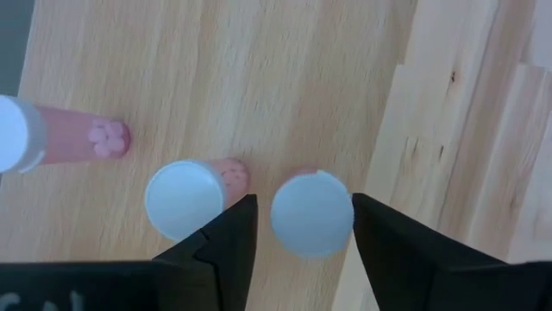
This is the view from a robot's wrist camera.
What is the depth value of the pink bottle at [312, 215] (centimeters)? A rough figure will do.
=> 9 cm
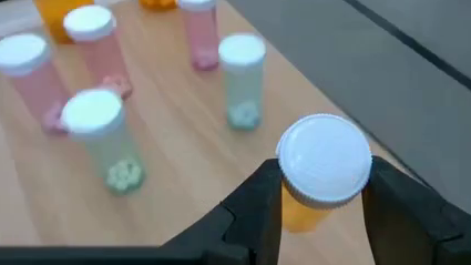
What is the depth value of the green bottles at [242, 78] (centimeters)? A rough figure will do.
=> 20 cm
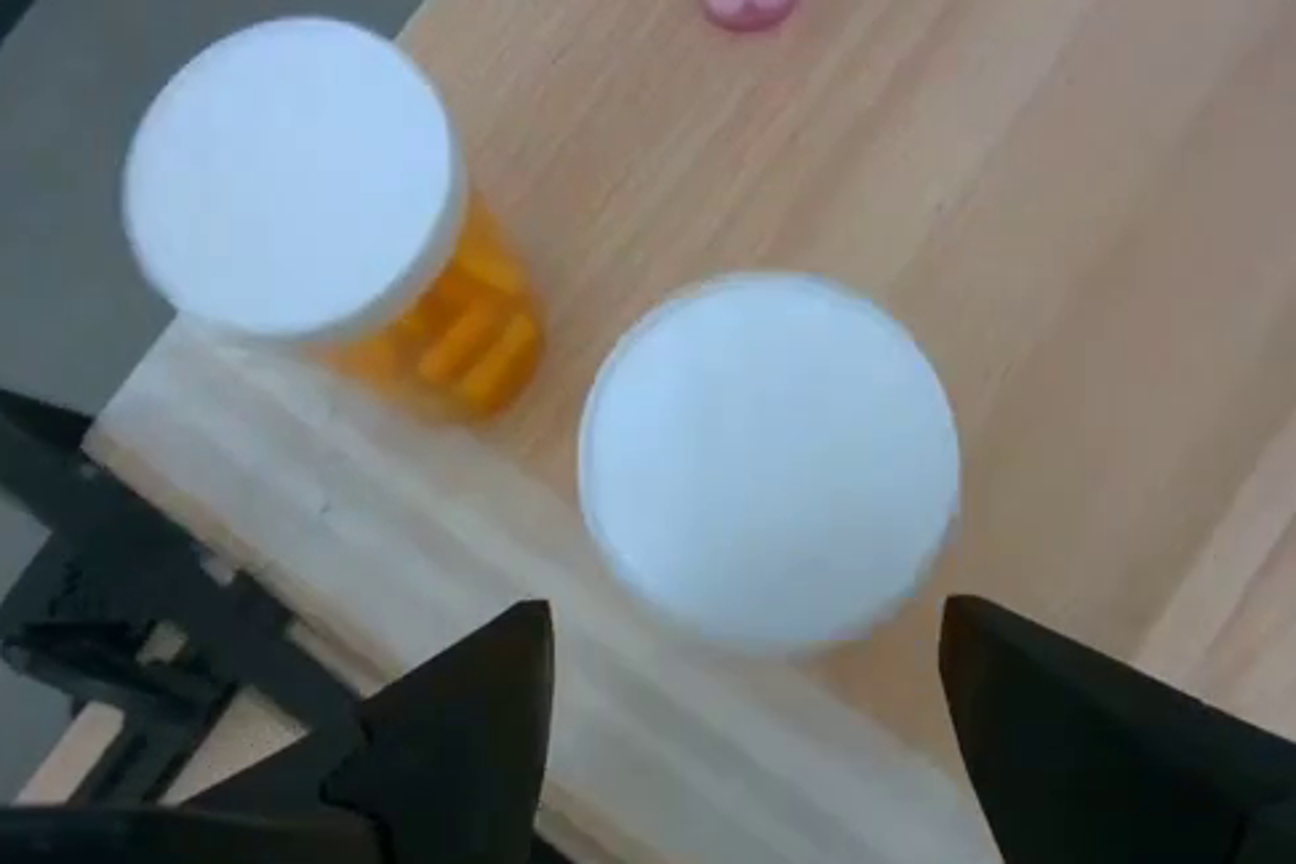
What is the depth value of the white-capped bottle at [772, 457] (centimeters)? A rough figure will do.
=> 10 cm
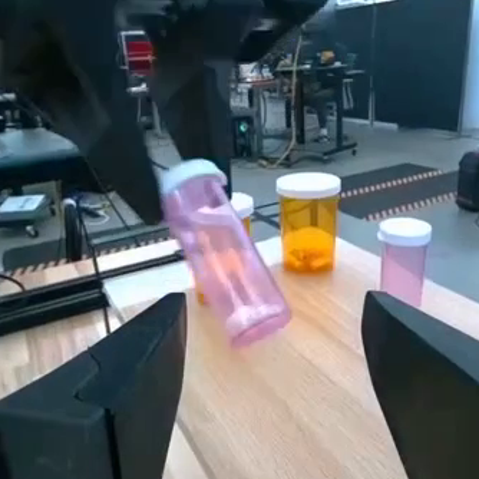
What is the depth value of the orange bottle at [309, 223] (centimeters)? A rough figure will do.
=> 33 cm
